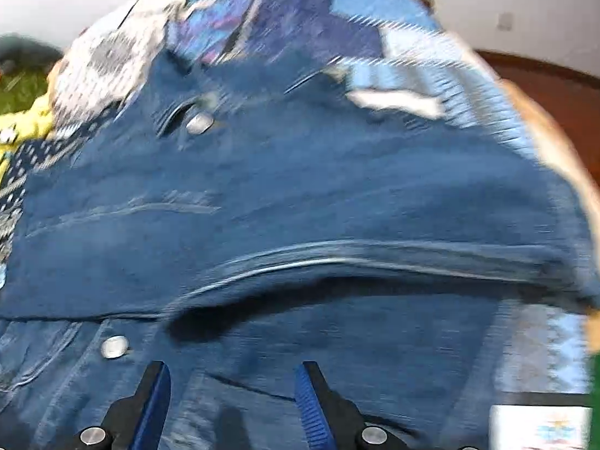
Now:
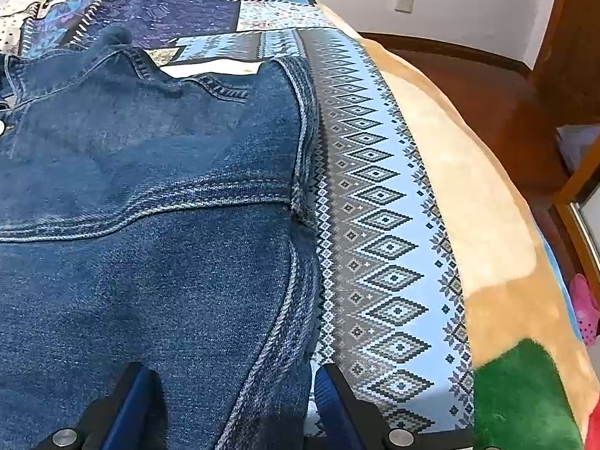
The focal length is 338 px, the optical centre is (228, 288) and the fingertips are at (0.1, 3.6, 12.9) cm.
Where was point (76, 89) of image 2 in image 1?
[285, 100]
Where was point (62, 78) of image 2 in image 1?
[265, 86]
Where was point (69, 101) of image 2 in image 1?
[280, 110]
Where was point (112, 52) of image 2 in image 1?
[315, 71]
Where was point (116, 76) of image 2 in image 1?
[321, 95]
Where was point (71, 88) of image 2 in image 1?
[279, 98]
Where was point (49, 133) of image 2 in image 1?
[266, 136]
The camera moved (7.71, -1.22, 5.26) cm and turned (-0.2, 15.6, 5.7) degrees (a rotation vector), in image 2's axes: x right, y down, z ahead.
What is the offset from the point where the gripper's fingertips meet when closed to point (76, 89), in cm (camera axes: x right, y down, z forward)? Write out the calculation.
In image 1: (285, 100)
Lens distortion: too large to triangulate
Depth ≈ 20.5 cm
Right of the camera ≈ -11.5 cm
Down from the camera ≈ -15.1 cm
Offset = (right, down, depth) - fingertips = (-11.5, -15.1, 20.5) - (0.1, 3.6, 12.9) = (-11.6, -18.7, 7.6) cm
If I closed now, would that point be between the fingertips? no
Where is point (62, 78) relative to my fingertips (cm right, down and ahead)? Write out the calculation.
In image 1: (265, 86)
Lens distortion: too large to triangulate
Depth ≈ 21.1 cm
Right of the camera ≈ -13.6 cm
Down from the camera ≈ -17.1 cm
Offset = (right, down, depth) - fingertips = (-13.6, -17.1, 21.1) - (0.1, 3.6, 12.9) = (-13.7, -20.7, 8.2) cm
If I closed now, would that point be between the fingertips? no
